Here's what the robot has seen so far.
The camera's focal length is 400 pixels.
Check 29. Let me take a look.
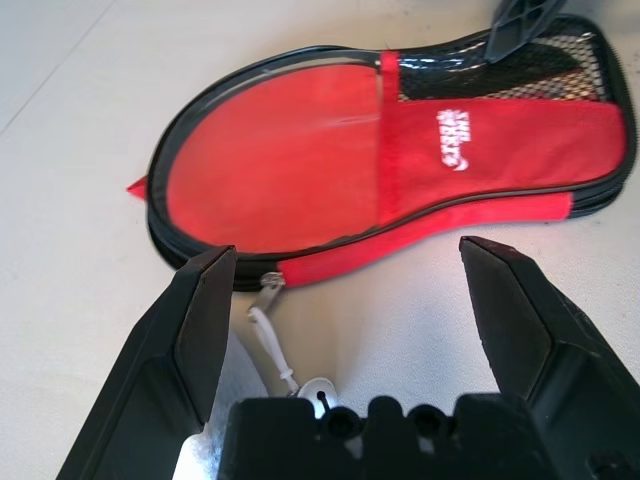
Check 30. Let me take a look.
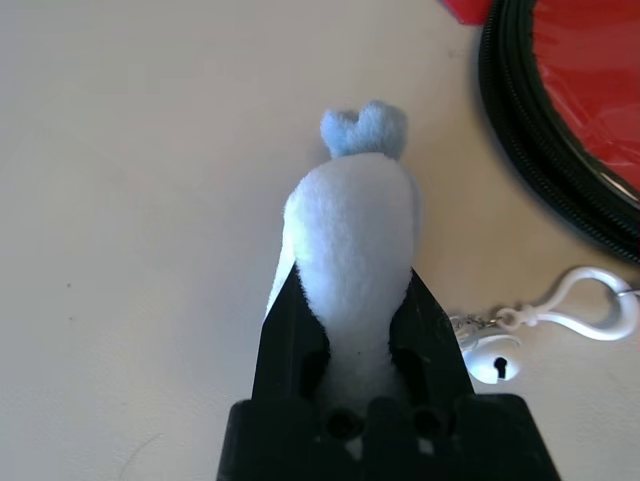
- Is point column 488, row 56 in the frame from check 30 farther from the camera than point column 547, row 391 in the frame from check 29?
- yes
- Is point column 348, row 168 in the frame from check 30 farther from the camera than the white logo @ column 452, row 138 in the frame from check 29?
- no
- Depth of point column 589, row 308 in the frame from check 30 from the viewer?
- 5.5 inches
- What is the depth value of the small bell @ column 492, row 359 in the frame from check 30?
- 5.3 inches
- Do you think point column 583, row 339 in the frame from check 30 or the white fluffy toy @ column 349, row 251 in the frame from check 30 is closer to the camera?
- the white fluffy toy @ column 349, row 251 in the frame from check 30
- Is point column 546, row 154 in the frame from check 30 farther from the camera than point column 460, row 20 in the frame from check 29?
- no
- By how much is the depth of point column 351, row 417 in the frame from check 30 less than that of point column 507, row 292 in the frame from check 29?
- 1.1 inches
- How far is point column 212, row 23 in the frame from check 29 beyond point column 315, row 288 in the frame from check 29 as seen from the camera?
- 5.6 inches
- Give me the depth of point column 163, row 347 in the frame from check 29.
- 3.0 inches
